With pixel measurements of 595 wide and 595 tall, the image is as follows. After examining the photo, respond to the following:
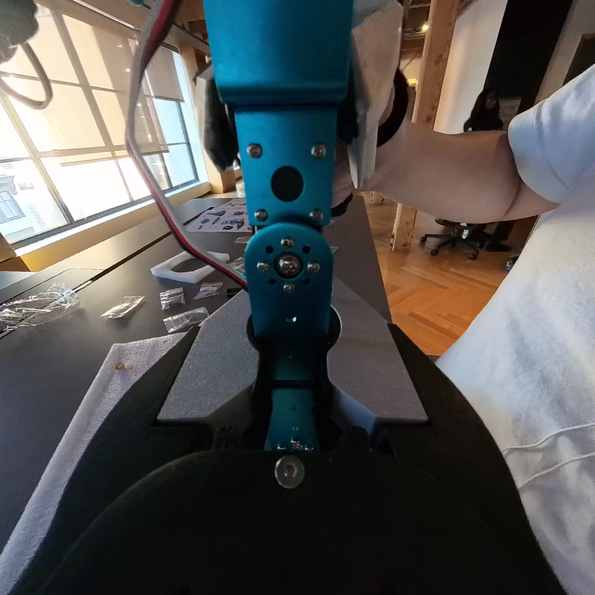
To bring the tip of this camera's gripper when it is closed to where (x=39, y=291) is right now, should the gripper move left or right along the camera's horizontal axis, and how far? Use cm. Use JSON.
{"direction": "left", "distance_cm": 50.9}

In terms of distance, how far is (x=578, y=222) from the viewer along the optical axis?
0.624ft

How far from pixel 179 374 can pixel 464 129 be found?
428.0 cm

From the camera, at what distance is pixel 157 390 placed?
0.232ft

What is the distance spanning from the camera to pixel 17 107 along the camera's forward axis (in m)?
2.836

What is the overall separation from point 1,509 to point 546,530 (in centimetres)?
39.3

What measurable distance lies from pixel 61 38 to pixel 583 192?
547.6 centimetres

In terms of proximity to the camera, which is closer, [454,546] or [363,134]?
[454,546]

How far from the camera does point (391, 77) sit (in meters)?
0.069

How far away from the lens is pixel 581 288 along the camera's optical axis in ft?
0.561

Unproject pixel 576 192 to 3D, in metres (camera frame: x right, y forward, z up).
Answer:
(0.234, 0.209, 0.088)

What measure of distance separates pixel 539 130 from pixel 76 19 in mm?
5616

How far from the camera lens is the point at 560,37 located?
136.63 inches

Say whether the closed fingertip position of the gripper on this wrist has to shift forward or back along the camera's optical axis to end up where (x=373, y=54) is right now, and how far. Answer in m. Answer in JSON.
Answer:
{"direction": "back", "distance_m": 0.087}

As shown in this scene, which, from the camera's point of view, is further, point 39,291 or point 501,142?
point 39,291

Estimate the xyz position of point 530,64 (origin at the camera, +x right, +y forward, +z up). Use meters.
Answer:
(3.396, 3.645, 3.405)

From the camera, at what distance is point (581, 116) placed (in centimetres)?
22.3

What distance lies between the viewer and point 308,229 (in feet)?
0.224

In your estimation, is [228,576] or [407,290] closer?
[228,576]

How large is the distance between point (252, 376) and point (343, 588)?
47mm

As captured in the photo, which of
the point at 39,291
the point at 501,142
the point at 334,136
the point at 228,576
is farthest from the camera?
the point at 39,291

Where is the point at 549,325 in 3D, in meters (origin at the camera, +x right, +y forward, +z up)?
(0.186, 0.185, -0.021)

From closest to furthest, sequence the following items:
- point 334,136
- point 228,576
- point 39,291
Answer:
point 228,576 < point 334,136 < point 39,291

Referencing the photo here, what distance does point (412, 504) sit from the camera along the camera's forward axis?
4.5 cm

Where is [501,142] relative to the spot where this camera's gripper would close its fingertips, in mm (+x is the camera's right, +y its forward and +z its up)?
(225, 122, 156)

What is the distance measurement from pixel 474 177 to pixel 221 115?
0.307m

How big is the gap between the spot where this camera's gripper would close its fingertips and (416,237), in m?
3.742
